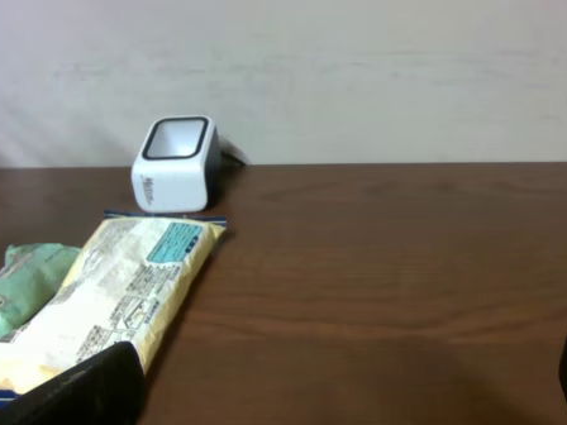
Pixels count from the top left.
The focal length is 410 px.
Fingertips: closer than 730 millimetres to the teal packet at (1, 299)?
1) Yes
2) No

1

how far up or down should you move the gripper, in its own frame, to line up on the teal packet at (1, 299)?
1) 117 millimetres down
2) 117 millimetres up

1

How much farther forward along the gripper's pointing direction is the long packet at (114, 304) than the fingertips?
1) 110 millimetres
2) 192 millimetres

2

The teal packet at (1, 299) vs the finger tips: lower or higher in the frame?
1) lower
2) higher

2

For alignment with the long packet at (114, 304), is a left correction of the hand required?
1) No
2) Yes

2

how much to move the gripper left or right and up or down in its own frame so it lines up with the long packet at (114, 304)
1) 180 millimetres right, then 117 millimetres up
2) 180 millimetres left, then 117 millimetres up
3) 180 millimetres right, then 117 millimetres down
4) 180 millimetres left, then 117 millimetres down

4

